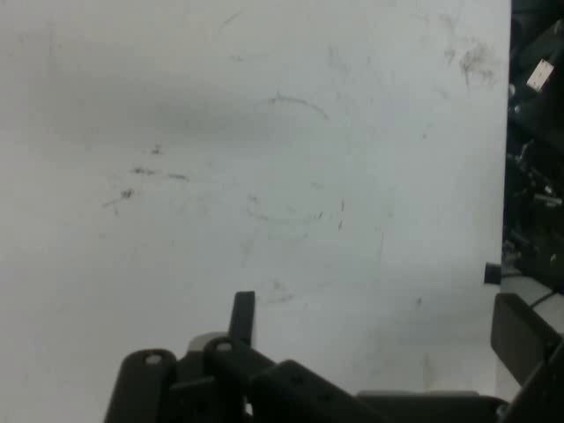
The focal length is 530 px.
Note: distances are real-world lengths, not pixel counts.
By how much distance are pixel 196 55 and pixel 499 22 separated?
278mm

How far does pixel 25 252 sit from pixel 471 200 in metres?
0.393

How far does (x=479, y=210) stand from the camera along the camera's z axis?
18.79 inches

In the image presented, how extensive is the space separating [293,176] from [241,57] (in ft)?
0.389

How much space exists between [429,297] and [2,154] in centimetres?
39.5

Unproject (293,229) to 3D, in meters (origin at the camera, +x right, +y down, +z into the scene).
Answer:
(0.010, 0.017, 0.472)

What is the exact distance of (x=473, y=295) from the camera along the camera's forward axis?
471 millimetres

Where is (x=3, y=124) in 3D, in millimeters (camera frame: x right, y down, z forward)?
(-246, -76, 473)

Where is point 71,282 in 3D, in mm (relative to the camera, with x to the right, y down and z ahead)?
(-182, 62, 465)

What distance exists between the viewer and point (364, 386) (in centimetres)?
46.3

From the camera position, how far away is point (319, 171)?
18.78 inches

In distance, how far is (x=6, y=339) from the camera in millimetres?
460

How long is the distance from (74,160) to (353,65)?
0.864 ft

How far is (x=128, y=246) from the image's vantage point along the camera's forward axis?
0.468 m

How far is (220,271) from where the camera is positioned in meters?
0.468

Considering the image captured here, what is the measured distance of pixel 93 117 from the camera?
1.563 ft

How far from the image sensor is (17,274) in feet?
1.521

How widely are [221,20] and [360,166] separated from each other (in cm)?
18.3
